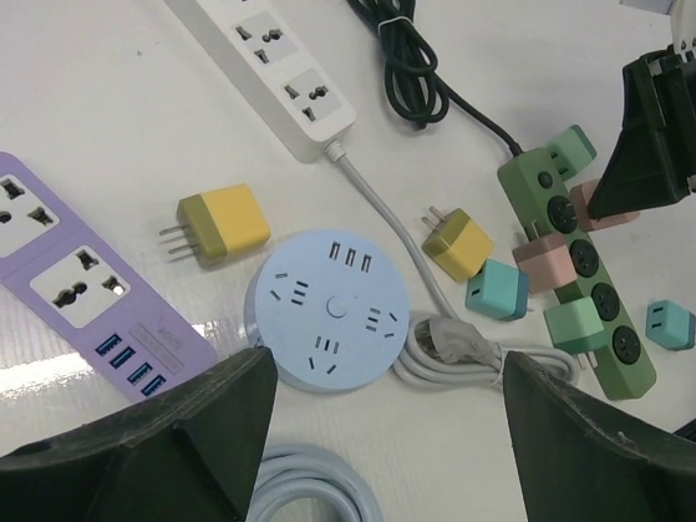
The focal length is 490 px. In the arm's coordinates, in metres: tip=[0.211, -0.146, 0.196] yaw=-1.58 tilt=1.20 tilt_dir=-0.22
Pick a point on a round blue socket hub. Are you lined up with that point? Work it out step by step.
Round blue socket hub: at (328, 299)
Spot straight below the gripper: (258, 394)
Gap right in the image ≈ 0.033 m
Gap up in the image ≈ 0.060 m
Image right, in the arm's axes = (cos(yaw), sin(yaw)) = (cos(-1.58), sin(-1.58)) = (-0.009, -1.000)
Image up, in the arm's axes = (-sin(yaw), cos(yaw)) = (1.000, -0.009)
Move = gap right × image right + gap up × image up = 0.033 × (-0.009, -1.000) + 0.060 × (1.000, -0.009) = (0.060, -0.034) m
Target = tip + move = (0.211, -0.146) + (0.060, -0.034) = (0.271, -0.180) m
Distance to move = √(0.060² + (-0.034)²) = 0.069 m
Lined up (within 0.02 m)? 0.069 ≥ 0.02, so no
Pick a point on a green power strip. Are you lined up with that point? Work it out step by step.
Green power strip: at (532, 183)
Spot straight below the gripper: (258, 394)
Gap right in the image ≈ 0.217 m
Gap up in the image ≈ 0.194 m
Image right, in the arm's axes = (cos(yaw), sin(yaw)) = (cos(-1.58), sin(-1.58)) = (-0.009, -1.000)
Image up, in the arm's axes = (-sin(yaw), cos(yaw)) = (1.000, -0.009)
Move = gap right × image right + gap up × image up = 0.217 × (-0.009, -1.000) + 0.194 × (1.000, -0.009) = (0.192, -0.219) m
Target = tip + move = (0.211, -0.146) + (0.192, -0.219) = (0.403, -0.365) m
Distance to move = √(0.192² + (-0.219)²) = 0.291 m
Lined up (within 0.02 m)? 0.291 ≥ 0.02, so no
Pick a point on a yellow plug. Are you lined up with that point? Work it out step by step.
Yellow plug: at (461, 248)
Spot straight below the gripper: (258, 394)
Gap right in the image ≈ 0.141 m
Gap up in the image ≈ 0.117 m
Image right, in the arm's axes = (cos(yaw), sin(yaw)) = (cos(-1.58), sin(-1.58)) = (-0.009, -1.000)
Image up, in the arm's axes = (-sin(yaw), cos(yaw)) = (1.000, -0.009)
Move = gap right × image right + gap up × image up = 0.141 × (-0.009, -1.000) + 0.117 × (1.000, -0.009) = (0.116, -0.142) m
Target = tip + move = (0.211, -0.146) + (0.116, -0.142) = (0.327, -0.288) m
Distance to move = √(0.116² + (-0.142)²) = 0.183 m
Lined up (within 0.02 m)? 0.183 ≥ 0.02, so no
